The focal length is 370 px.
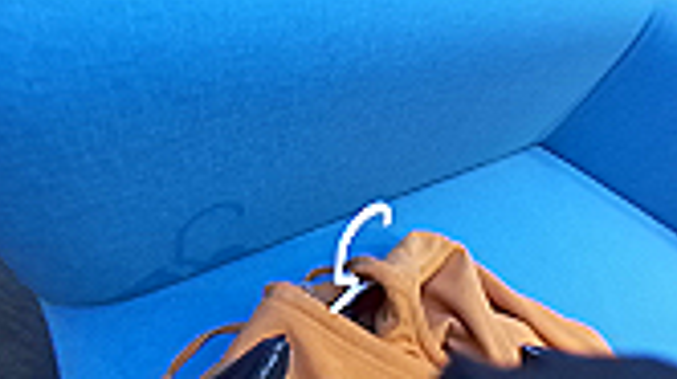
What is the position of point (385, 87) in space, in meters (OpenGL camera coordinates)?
(0.048, 0.103, -0.374)

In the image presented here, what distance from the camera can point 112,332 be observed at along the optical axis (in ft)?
1.199

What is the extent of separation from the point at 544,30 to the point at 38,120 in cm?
55.7

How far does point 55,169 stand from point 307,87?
0.631 ft

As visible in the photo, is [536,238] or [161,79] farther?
[536,238]

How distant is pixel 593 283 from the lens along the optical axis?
0.634 meters

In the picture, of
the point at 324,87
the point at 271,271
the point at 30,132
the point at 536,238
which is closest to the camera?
the point at 30,132

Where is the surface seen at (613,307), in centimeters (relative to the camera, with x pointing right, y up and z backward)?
(46.5, -20.0, -61.6)

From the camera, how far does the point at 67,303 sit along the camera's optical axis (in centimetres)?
36.5

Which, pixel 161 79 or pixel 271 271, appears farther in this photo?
pixel 271 271

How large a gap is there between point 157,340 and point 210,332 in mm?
52

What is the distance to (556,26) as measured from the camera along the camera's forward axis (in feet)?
1.658

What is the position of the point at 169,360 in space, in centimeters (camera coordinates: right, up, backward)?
(-17.1, -17.3, -36.2)

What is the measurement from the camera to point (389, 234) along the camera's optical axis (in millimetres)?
553

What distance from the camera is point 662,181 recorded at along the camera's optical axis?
77.5 centimetres

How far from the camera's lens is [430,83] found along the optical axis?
415mm

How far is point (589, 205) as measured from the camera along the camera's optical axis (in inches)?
29.93

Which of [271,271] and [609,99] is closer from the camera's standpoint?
[271,271]

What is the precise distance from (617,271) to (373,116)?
0.597 m

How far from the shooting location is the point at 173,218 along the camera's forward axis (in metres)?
0.329

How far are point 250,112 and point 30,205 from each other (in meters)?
0.168

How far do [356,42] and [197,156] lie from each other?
167mm

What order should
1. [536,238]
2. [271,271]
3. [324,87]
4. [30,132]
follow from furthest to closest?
[536,238]
[271,271]
[324,87]
[30,132]
